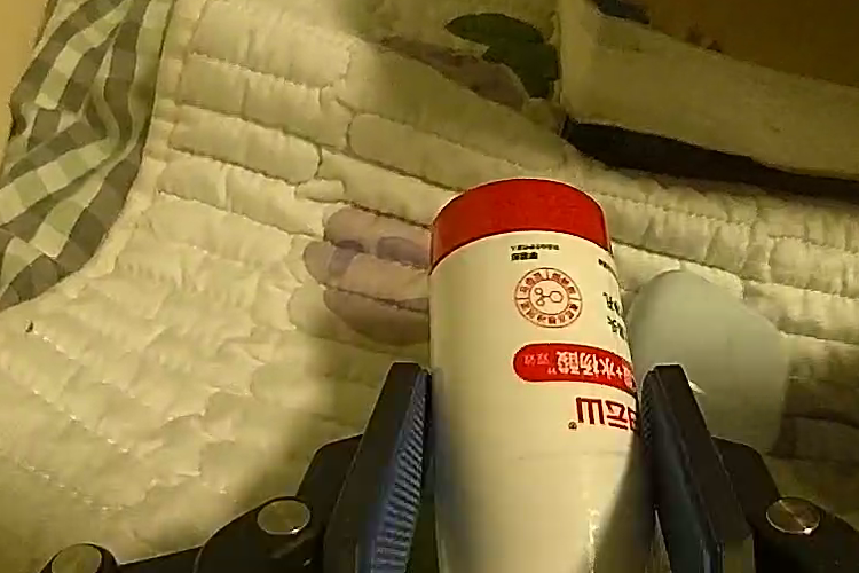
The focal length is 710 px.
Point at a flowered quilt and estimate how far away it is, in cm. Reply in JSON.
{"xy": [195, 337], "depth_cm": 15.1}
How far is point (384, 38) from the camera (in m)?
0.235
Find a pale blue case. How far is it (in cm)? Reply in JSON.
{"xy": [708, 350], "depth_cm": 17.0}
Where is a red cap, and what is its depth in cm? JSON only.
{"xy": [519, 209], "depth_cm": 12.2}
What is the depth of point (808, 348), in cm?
19.3
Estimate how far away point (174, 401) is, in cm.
13.2
